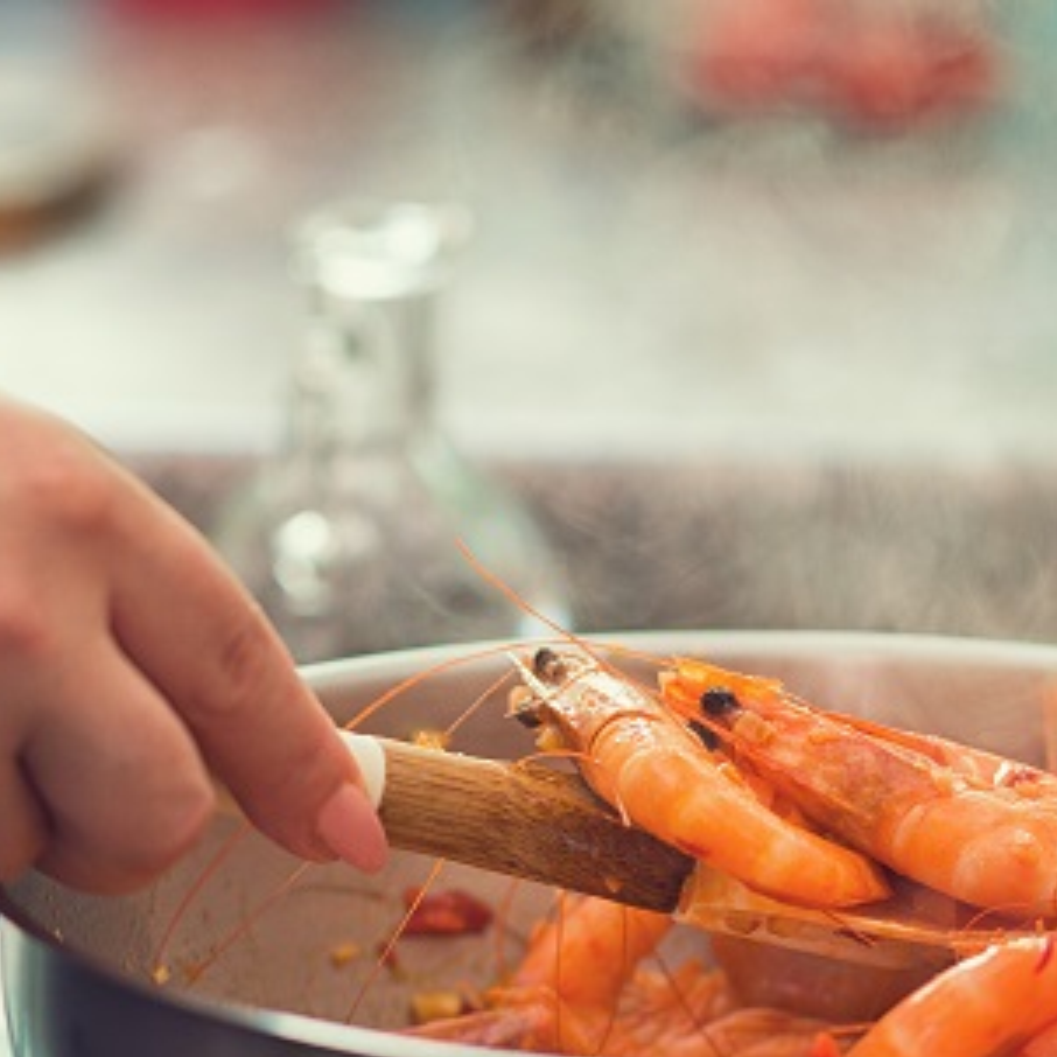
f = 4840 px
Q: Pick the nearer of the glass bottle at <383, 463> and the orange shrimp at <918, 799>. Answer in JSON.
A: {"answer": "orange shrimp"}
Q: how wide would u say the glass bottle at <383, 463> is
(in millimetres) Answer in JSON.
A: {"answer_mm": 66}
